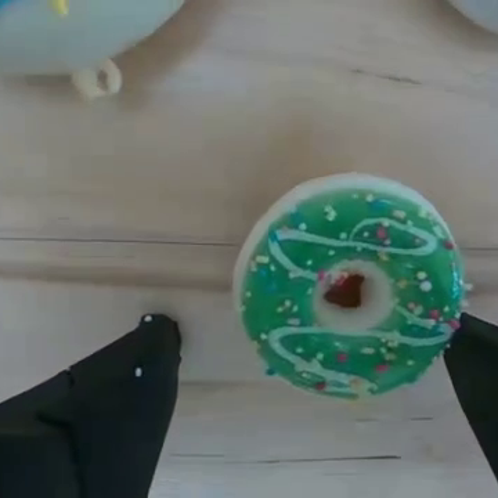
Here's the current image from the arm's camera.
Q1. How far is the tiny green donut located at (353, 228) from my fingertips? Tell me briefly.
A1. The tiny green donut located at (353, 228) lies roughly 33 mm from the fingertips.

